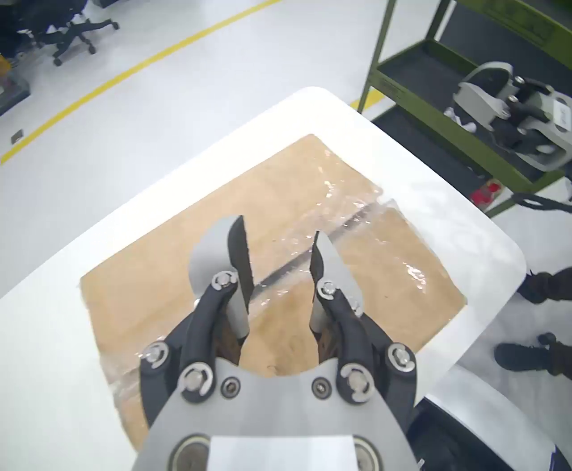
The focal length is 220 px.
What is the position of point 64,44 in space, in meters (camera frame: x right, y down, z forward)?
(-1.869, -1.686, 1.590)

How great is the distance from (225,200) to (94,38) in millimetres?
2853

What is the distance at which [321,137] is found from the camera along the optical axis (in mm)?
461

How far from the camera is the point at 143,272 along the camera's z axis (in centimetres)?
21.1

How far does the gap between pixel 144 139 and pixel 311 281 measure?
5.103 feet

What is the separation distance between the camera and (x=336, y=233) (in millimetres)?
203

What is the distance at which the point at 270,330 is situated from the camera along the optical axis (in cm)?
18.4

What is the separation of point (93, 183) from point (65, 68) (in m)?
1.389

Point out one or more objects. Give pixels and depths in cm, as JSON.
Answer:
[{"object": "box", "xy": [179, 250], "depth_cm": 21.5}]

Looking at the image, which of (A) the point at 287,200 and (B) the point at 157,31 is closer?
(A) the point at 287,200

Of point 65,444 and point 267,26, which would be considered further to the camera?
point 267,26

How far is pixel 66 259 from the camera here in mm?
404

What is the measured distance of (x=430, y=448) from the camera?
525 millimetres

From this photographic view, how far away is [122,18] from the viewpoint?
180.5 cm

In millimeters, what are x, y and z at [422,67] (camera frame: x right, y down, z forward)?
(561, -669, 778)

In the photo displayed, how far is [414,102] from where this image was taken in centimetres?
68.7

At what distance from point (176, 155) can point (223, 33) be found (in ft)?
4.024

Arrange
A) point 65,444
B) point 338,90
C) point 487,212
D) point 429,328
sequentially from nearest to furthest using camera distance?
point 429,328
point 65,444
point 487,212
point 338,90
